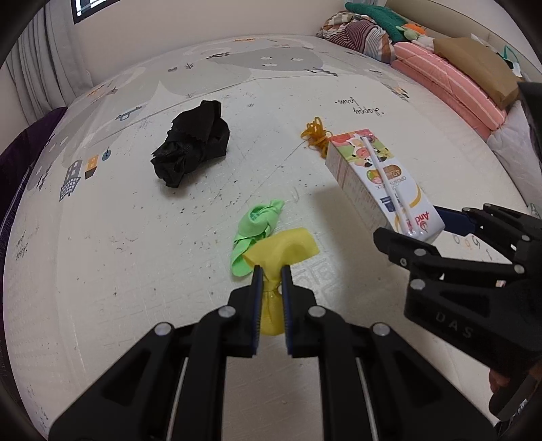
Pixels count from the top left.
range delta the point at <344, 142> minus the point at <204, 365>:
11.6 centimeters
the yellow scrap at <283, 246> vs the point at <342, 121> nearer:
The yellow scrap at <283, 246>
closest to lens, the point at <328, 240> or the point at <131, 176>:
The point at <328, 240>
